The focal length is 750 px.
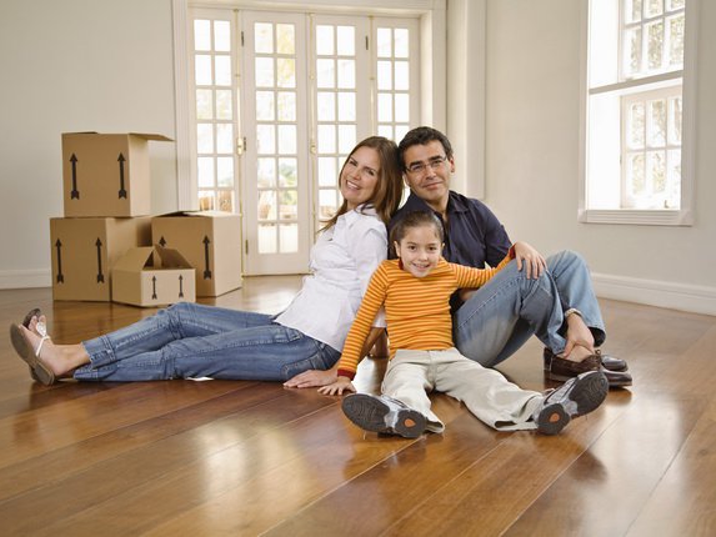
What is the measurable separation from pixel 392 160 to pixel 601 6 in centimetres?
282

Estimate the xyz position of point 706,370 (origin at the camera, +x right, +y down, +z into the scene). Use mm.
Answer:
(1100, 322, 2402)

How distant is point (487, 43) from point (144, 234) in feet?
9.37

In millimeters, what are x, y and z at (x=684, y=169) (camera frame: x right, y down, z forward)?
(1599, -487, 3729)

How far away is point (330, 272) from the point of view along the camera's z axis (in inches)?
88.0

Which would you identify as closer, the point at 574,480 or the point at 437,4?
the point at 574,480

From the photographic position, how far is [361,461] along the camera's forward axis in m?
1.53

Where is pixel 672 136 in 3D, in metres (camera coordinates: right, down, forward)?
(1.70, -0.71, 4.10)

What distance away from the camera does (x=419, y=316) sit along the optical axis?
2.08 m

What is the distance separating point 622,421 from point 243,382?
109 centimetres

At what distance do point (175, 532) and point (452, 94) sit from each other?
17.2ft

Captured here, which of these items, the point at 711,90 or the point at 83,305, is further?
the point at 83,305

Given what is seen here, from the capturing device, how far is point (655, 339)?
2.97 meters

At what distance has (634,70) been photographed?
4.30m

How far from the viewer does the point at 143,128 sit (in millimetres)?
5456

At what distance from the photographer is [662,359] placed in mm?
2588

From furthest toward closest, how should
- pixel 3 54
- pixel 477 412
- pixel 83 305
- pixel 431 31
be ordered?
pixel 431 31 > pixel 3 54 > pixel 83 305 > pixel 477 412

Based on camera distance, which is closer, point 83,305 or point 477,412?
point 477,412

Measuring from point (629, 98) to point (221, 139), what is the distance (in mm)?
3038

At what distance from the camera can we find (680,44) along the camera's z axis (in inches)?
156

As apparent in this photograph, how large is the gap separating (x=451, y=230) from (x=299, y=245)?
388 centimetres

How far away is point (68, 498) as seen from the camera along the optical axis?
1336 millimetres

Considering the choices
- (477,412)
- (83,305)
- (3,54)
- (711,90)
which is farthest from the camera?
(3,54)
